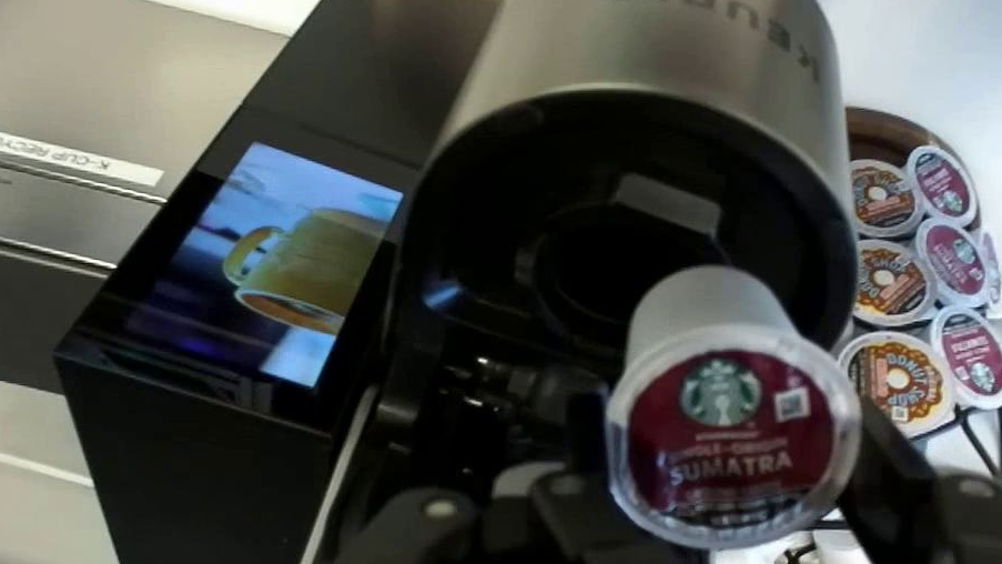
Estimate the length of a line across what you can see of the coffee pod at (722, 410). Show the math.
Actual size ≈ 4.6 cm
Opposite edges: (619, 379), (859, 453)
Apparent size = √((859 - 619)² + (453 - 379)²) = 251 px
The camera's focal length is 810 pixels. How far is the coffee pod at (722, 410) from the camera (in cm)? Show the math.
Distance from the camera = focal length × actual size / apparent size = 810 × 4.6 / 251 = 14.8 cm
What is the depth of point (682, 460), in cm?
14.7
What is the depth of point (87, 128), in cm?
42.7
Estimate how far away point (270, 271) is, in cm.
26.6
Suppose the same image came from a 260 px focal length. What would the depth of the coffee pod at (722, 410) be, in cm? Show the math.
Distance from the camera = focal length × actual size / apparent size = 260 × 4.6 / 251 = 4.8 cm
